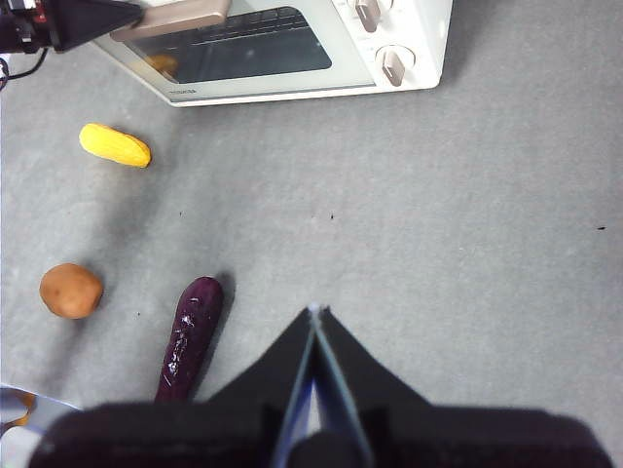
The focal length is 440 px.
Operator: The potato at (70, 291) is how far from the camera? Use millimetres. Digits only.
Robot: 541
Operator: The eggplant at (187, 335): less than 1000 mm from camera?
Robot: yep
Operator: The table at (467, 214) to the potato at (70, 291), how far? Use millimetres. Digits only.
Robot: 471
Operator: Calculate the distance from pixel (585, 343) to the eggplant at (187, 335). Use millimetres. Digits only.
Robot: 370
